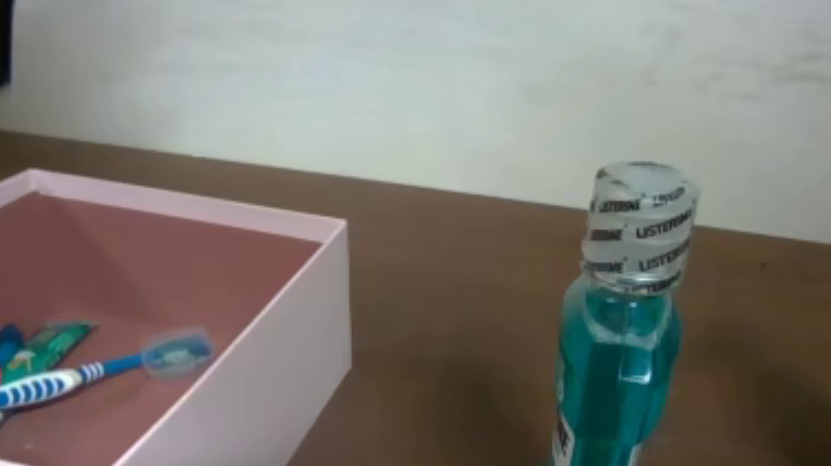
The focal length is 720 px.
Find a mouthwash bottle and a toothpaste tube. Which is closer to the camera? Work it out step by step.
Mouthwash bottle: pixel (619, 336), depth ~ 21.3 cm
Toothpaste tube: pixel (65, 339), depth ~ 39.8 cm
Compare the depths: 21.3 < 39.8
Closer to the camera: mouthwash bottle
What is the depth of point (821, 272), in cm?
55.3
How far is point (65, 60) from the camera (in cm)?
66.7
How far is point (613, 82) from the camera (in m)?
0.57
